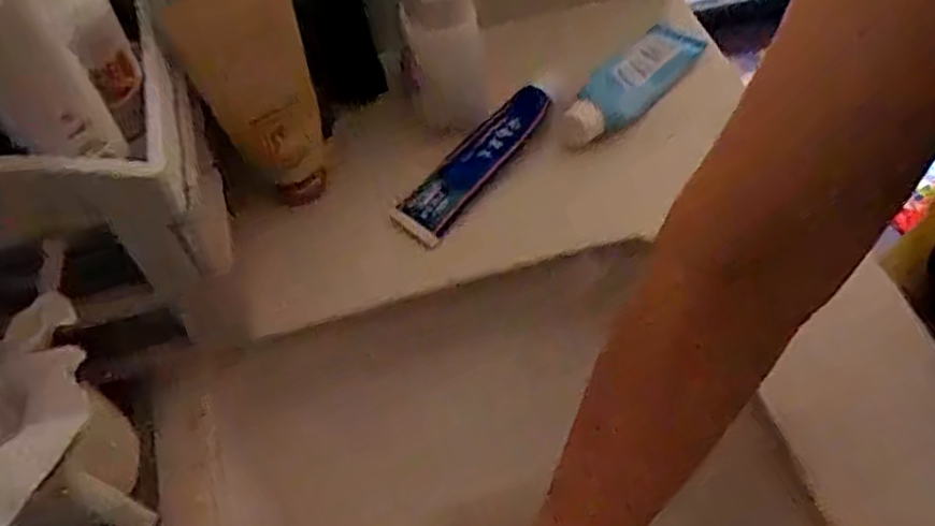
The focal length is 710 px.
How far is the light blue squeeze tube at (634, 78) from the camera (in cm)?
55.7
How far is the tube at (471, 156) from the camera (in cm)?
52.6
